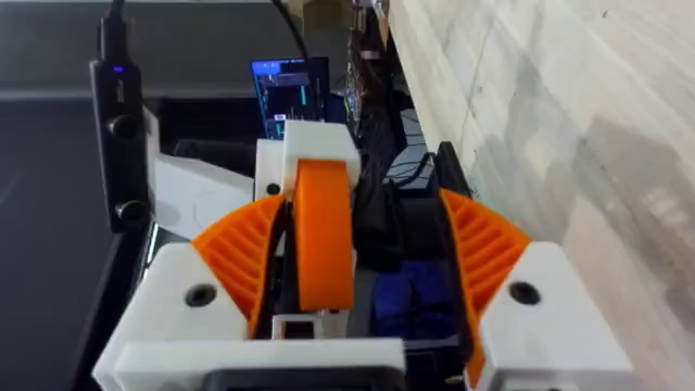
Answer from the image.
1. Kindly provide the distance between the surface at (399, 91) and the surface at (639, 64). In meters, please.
0.72
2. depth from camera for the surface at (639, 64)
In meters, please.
0.19
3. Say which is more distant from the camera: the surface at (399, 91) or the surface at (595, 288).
surface at (399, 91)
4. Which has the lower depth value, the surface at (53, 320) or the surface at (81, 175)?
surface at (53, 320)
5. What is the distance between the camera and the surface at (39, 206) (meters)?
2.42
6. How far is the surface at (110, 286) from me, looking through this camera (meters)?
2.36
